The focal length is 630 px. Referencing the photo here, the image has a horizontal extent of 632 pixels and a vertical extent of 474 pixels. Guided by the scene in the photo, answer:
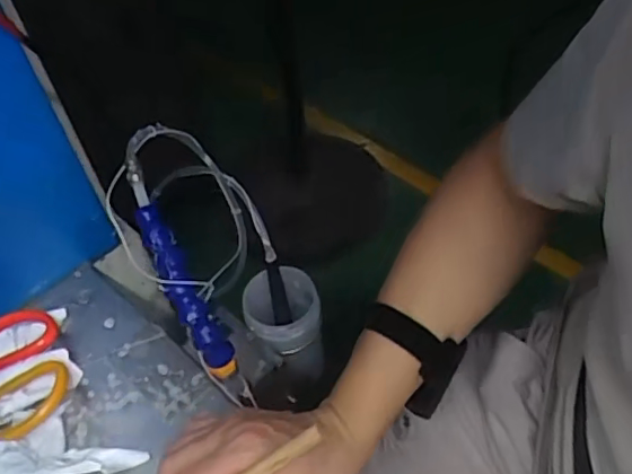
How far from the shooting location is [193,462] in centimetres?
40.0

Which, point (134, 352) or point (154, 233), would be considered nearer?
point (154, 233)

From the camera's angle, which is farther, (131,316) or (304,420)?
(131,316)

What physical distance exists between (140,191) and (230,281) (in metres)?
0.221

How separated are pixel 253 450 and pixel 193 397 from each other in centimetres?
12.2

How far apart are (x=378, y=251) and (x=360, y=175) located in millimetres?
235

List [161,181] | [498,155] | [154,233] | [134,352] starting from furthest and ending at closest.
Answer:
[161,181] → [134,352] → [154,233] → [498,155]

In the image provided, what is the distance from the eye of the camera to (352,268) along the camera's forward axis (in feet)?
5.890

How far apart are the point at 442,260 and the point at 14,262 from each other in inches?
14.63

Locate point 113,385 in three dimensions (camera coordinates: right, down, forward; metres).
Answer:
(-0.166, 0.121, 0.517)

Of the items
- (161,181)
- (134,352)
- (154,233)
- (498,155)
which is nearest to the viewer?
(498,155)

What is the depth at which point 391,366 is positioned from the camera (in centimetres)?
44.5

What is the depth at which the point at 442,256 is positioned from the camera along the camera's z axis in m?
0.441

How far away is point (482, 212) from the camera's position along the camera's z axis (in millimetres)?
435

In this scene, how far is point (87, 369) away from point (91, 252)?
0.391 feet

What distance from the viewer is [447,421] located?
572mm

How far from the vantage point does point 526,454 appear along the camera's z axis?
502mm

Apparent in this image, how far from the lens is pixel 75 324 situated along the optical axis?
0.563 metres

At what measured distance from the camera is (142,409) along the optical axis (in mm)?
502

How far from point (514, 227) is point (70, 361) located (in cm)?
36.5

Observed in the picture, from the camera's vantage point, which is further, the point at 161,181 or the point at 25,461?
the point at 161,181

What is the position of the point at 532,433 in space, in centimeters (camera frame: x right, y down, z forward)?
(17.3, 15.8, 50.8)

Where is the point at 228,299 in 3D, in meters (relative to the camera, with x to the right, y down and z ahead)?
(-0.097, 0.070, 0.705)
